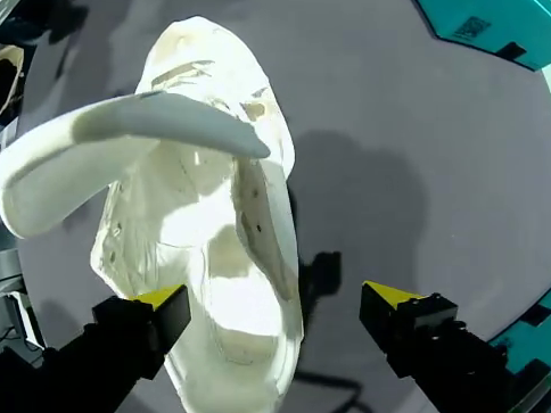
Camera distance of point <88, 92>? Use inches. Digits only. 7.6
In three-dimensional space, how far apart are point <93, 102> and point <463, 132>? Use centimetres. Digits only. 40.5
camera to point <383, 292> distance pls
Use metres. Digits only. 0.090
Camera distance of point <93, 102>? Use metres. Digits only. 0.195
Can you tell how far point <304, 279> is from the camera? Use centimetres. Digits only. 19.3
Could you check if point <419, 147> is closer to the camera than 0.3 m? yes
